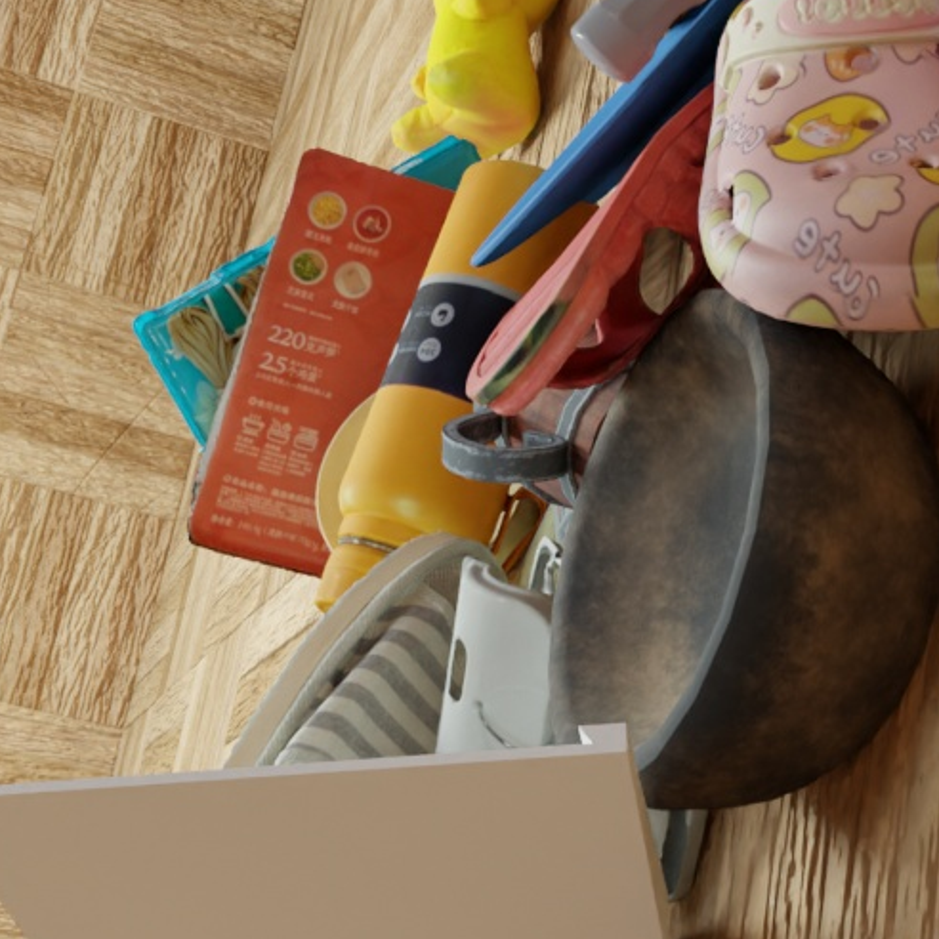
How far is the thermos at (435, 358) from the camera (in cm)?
83.8
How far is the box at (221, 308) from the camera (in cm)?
105.9
